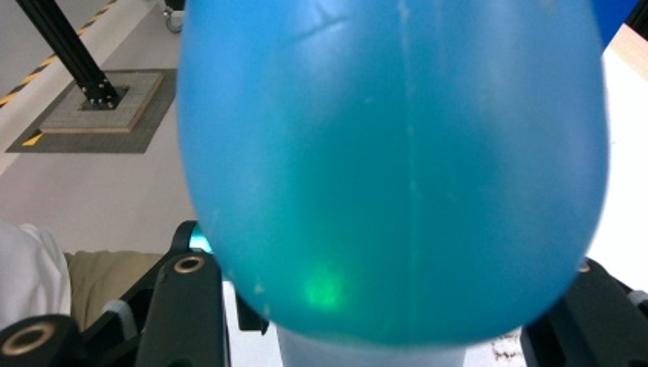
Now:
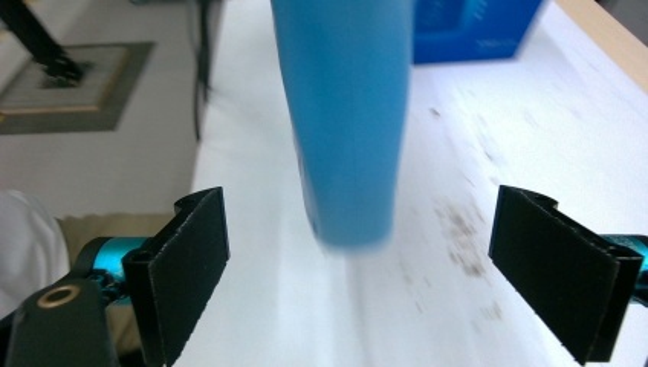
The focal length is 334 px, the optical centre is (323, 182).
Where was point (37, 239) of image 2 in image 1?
[41, 279]
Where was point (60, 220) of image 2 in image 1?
[70, 256]
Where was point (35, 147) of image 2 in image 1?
[68, 166]
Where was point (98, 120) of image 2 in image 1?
[129, 142]
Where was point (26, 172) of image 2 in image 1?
[57, 189]
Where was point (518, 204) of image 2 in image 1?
on the gripper
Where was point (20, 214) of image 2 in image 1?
[28, 252]
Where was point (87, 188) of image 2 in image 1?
[111, 209]
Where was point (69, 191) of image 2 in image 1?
[94, 211]
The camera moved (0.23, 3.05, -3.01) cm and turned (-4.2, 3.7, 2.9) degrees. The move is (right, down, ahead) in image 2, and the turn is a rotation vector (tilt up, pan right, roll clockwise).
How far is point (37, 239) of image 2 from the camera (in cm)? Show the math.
Same point in image 1: (41, 279)
Lens distortion: small
With the camera's turn undone = (41, 279) rotated by (4.2, -3.7, -2.9) degrees = (13, 273)
Shift in y = 273 − 239 = 34 px
Pixels from centre = 273 − 182 = 91 px
Depth = (focal length × move down − pixels from centre × move ahead) ÷ shift = (334 × 3.05 − 91 × (-3.01)) ÷ 34 = (1018.7 − (-273.91)) ÷ 34 = 1292.61 ÷ 34 = 38.0 cm
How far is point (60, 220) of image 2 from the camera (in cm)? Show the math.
Same point in image 1: (70, 256)
Lens distortion: small
With the camera's turn undone = (70, 256) rotated by (4.2, -3.7, -2.9) degrees = (42, 248)
Shift in y = 248 − 220 = 28 px
Pixels from centre = 248 − 182 = 66 px
Depth = (focal length × move down − pixels from centre × move ahead) ÷ shift = (334 × 3.05 − 66 × (-3.01)) ÷ 28 = (1018.7 − (-198.66)) ÷ 28 = 1217.36 ÷ 28 = 43.5 cm
